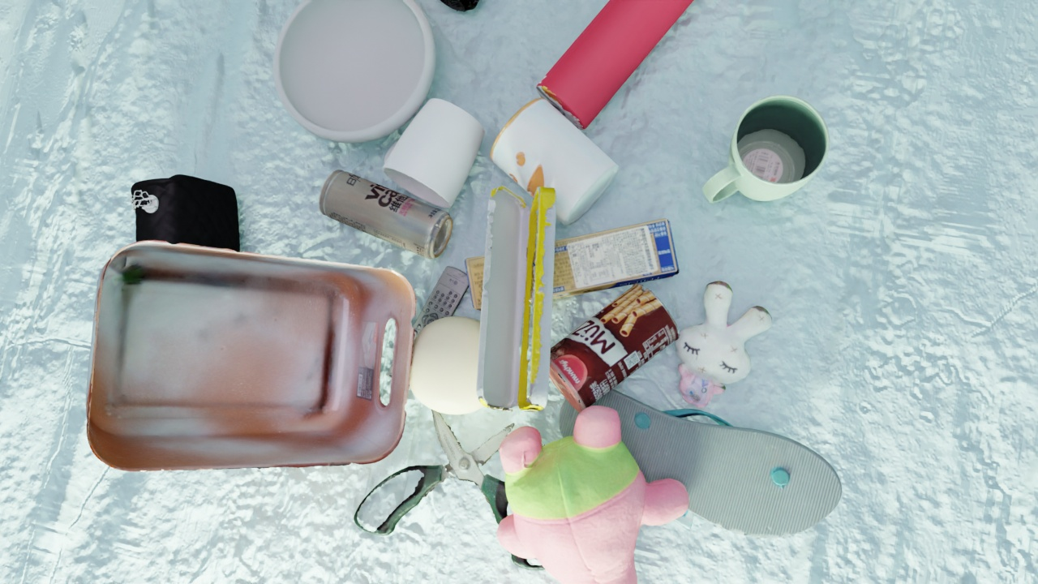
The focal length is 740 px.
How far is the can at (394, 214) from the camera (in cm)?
78.9
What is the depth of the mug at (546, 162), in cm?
75.2
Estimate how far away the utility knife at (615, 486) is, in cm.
74.5
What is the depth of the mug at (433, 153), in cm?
78.6
